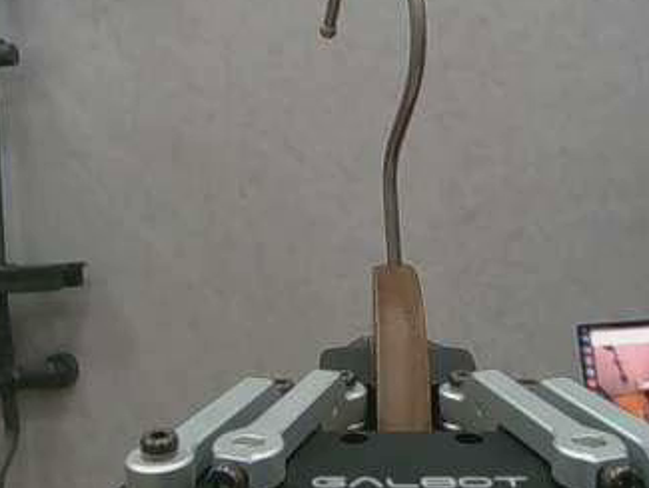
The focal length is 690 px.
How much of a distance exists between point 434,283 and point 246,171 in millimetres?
338

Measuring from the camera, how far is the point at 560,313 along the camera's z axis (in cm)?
103.8

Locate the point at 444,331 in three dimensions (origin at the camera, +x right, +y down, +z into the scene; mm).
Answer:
(183, 128, 1064)

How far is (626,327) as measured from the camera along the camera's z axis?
0.886 m

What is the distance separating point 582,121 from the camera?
1.025 m

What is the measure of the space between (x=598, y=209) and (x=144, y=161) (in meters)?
0.709

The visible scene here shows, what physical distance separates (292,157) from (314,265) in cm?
17.0

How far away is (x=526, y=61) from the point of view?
3.373 ft

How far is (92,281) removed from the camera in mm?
1142

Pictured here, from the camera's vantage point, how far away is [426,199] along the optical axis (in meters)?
1.055

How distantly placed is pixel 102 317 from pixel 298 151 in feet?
1.346

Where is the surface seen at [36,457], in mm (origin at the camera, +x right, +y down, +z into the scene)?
(-457, 334, 1183)

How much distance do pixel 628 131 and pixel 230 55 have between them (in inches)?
24.76

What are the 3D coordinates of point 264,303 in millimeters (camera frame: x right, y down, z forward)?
(-90, 87, 1100)

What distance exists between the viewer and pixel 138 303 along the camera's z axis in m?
1.133

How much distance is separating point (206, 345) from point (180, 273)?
119 millimetres

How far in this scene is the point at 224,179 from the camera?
1.097 m

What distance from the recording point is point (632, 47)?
1012 mm
